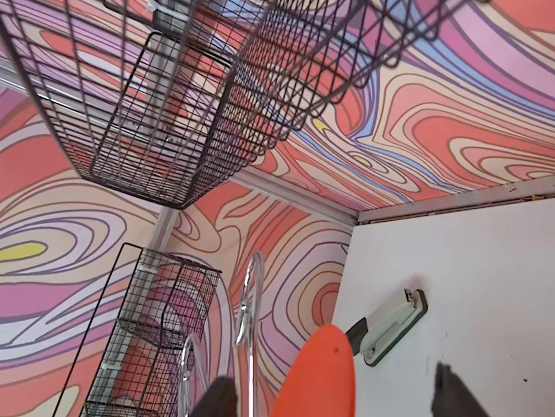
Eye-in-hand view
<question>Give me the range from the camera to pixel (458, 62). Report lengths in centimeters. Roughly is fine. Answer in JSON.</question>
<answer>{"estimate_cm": 35}</answer>
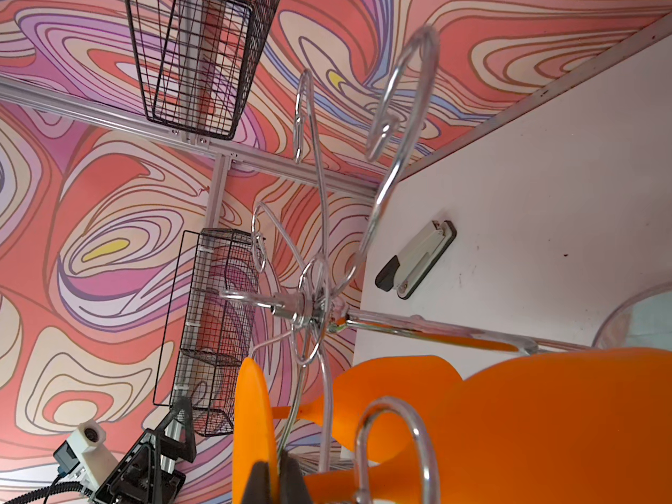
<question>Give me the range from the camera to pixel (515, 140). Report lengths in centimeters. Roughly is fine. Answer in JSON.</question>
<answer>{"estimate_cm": 55}</answer>
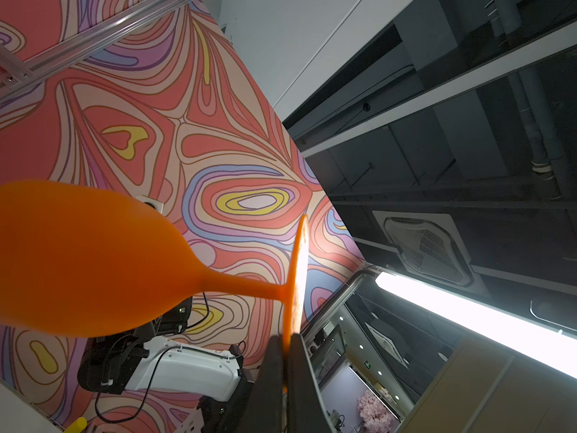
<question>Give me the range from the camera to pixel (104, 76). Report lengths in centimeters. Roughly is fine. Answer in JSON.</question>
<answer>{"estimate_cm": 62}</answer>
